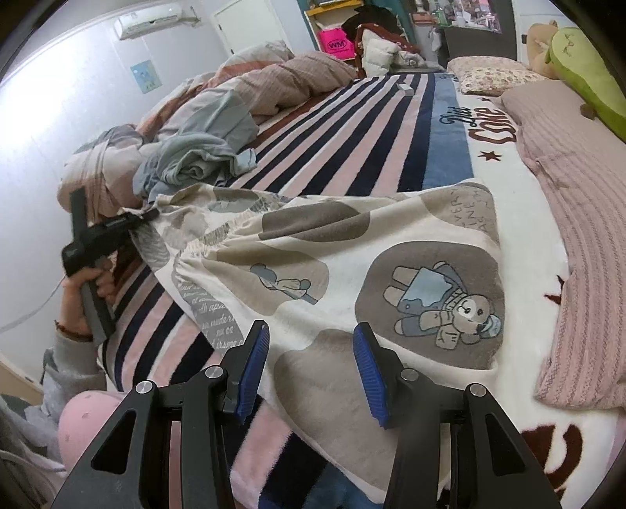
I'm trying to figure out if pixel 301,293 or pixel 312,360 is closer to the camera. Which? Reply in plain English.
Looks like pixel 312,360.
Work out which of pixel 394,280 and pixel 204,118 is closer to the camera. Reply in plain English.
Pretty sure it's pixel 394,280.
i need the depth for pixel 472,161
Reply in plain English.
Roughly 256 millimeters.
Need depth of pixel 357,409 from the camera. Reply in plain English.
Pixel 357,409 sits about 113 millimeters away.
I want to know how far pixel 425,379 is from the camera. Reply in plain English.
The camera is 71 millimeters from pixel 425,379.
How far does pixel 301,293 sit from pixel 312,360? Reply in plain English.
Close to 55 millimeters.
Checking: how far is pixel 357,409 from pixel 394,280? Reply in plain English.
Roughly 85 millimeters.
